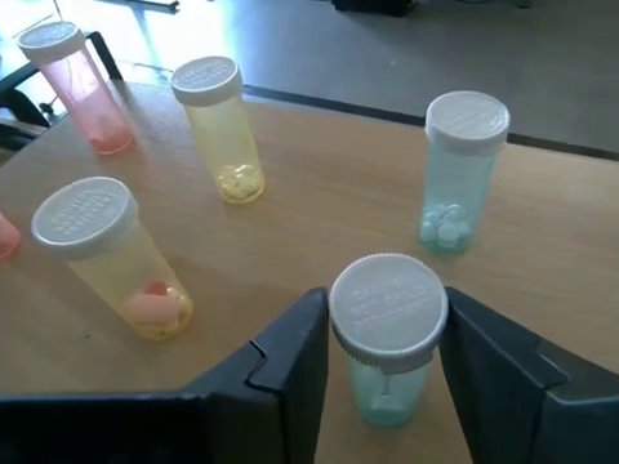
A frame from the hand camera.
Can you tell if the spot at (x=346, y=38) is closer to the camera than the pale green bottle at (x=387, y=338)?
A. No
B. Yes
A. No
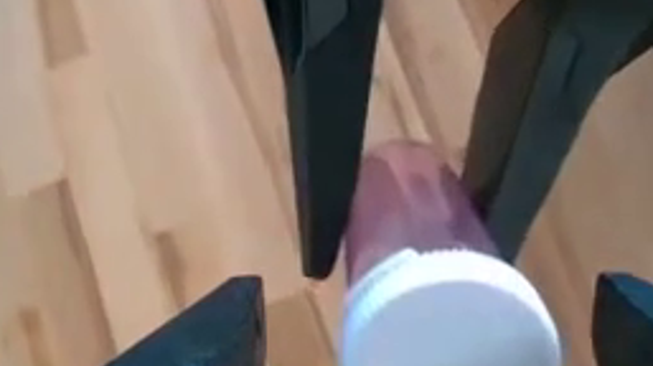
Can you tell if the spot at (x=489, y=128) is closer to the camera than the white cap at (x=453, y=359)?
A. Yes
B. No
B. No
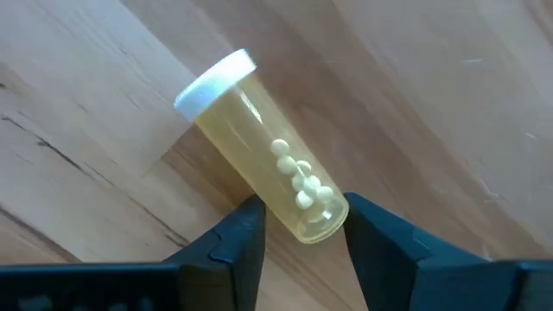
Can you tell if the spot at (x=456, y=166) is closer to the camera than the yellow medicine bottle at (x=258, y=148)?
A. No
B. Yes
A. No
